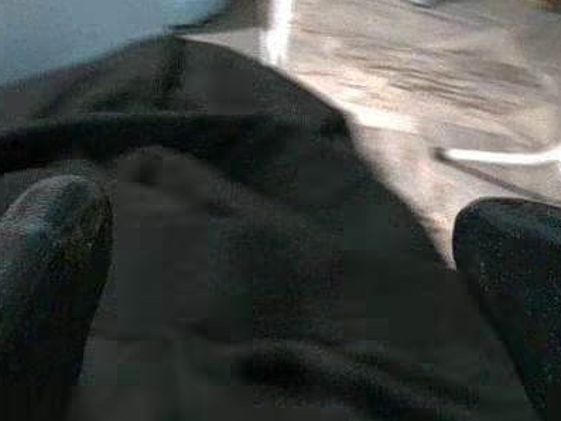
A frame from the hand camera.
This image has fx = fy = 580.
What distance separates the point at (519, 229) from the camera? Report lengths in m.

0.085 metres

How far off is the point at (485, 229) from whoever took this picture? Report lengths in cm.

9.5 centimetres

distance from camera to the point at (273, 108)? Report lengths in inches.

12.8 inches

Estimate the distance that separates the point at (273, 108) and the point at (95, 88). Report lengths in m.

0.098 metres

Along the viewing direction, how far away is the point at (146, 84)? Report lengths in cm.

32.2 centimetres

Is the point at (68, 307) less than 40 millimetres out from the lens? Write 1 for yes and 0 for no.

0

